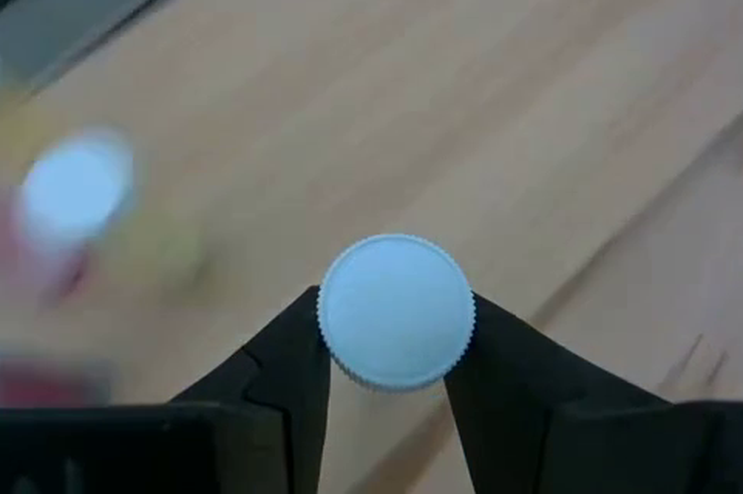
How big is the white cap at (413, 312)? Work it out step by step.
Actual size: about 2.6 cm
Edge pixels: (318, 312), (473, 312)
Size in the image = 473 - 318 = 155 px
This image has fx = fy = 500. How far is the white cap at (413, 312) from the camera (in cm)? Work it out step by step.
Depth = focal length * actual size / size in the image = 500 * 2.6 / 155 = 8.4 cm
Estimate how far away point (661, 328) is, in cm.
19.1
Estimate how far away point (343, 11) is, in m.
0.204
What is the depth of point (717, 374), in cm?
18.3
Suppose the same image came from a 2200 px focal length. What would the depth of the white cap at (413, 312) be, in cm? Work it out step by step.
Depth = focal length * actual size / size in the image = 2200 * 2.6 / 155 = 36.9 cm
